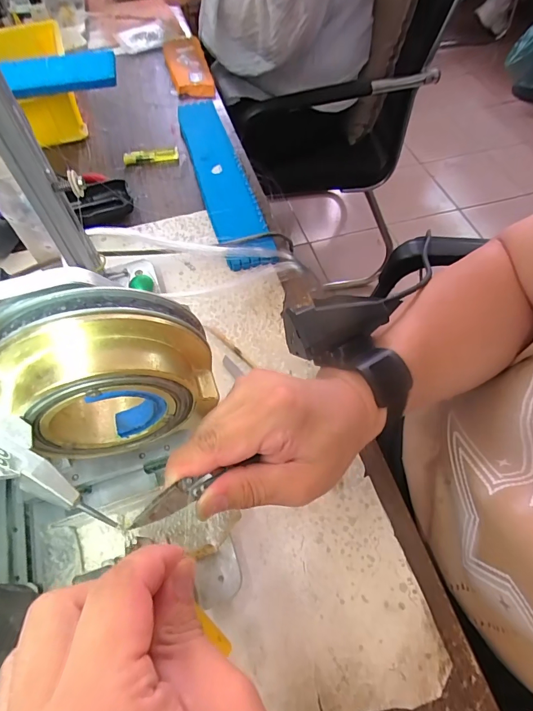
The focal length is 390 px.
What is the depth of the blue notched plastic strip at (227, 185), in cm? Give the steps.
Edge pixels: (188, 102), (256, 266)
Physical size ~ 24.1 cm
Size in pixels = sqrt((256 - 188)**2 + (266 - 102)**2) = 178 px
Distance from the camera = focal length * physical size / size in pixels = 390 * 24.1 / 178 = 52.8 cm
